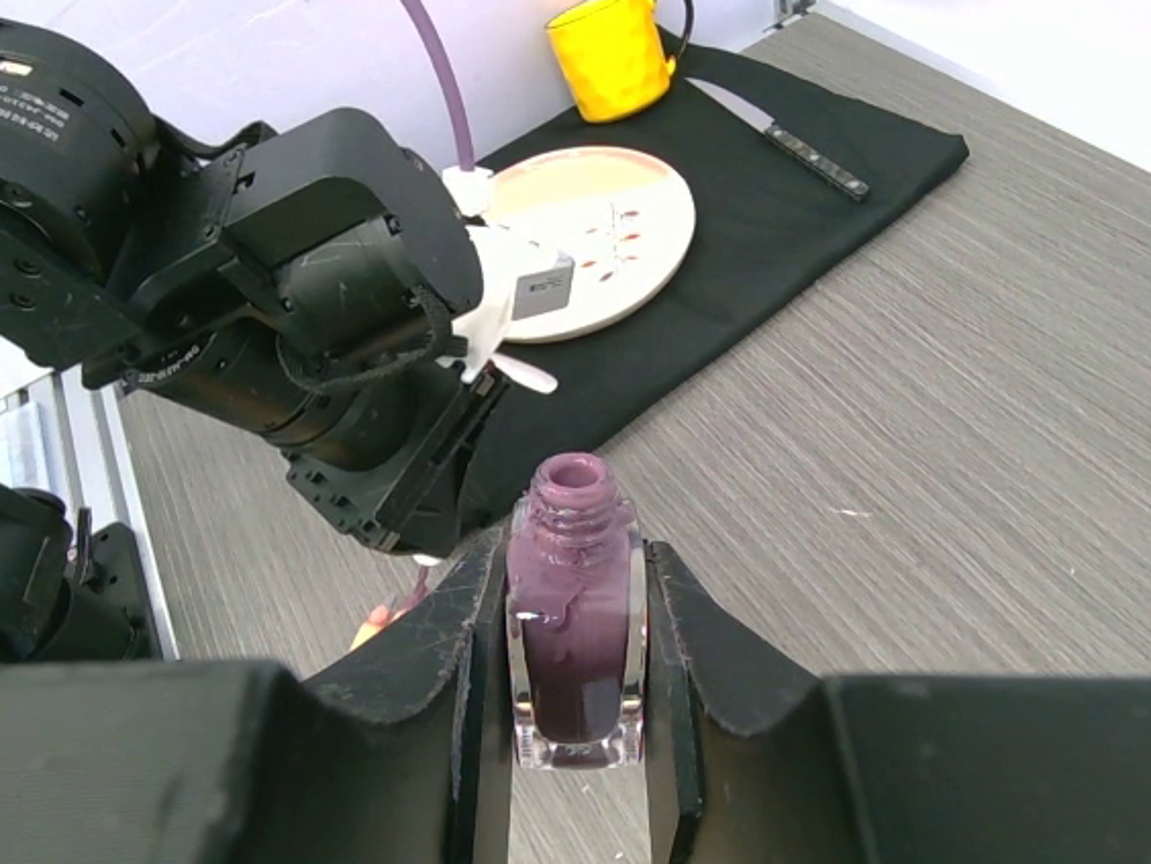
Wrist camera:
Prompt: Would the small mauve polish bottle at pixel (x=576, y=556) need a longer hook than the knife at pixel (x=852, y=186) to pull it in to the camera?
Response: no

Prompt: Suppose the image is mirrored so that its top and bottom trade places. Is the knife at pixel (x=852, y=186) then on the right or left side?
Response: right

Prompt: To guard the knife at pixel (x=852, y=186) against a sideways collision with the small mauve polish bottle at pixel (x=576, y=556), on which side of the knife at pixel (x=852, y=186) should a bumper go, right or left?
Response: left

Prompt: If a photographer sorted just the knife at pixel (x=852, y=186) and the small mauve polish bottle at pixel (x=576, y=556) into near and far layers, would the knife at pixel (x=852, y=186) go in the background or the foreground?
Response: the background

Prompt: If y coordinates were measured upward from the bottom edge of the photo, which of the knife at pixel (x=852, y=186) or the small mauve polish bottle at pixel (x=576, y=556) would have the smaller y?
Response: the small mauve polish bottle

